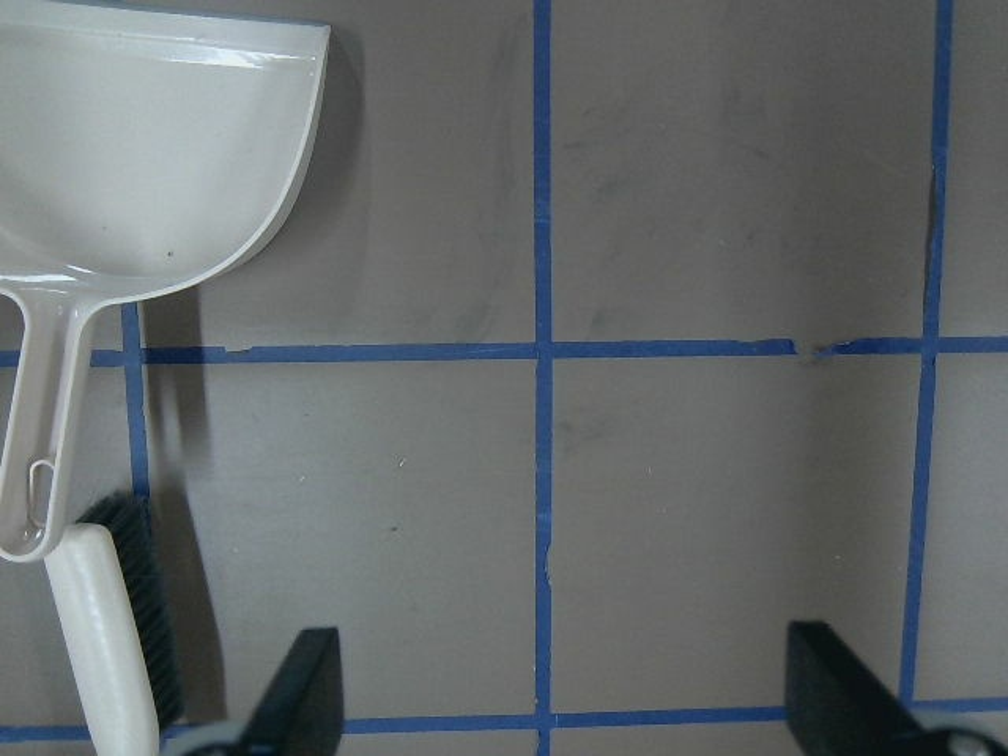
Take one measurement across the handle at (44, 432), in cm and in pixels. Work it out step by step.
Real size ~ 14.1 cm
Endpoints: (34, 559), (56, 291)
Apparent size = sqrt((56 - 34)**2 + (559 - 291)**2) = 269 px
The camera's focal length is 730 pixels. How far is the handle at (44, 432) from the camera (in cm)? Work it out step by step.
Distance from the camera = focal length * real size / apparent size = 730 * 14.1 / 269 = 38.3 cm
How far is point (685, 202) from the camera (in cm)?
43.7
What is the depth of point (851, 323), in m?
0.449
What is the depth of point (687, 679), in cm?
47.3
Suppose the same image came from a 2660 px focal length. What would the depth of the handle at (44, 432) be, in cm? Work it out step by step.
Distance from the camera = focal length * real size / apparent size = 2660 * 14.1 / 269 = 139.4 cm
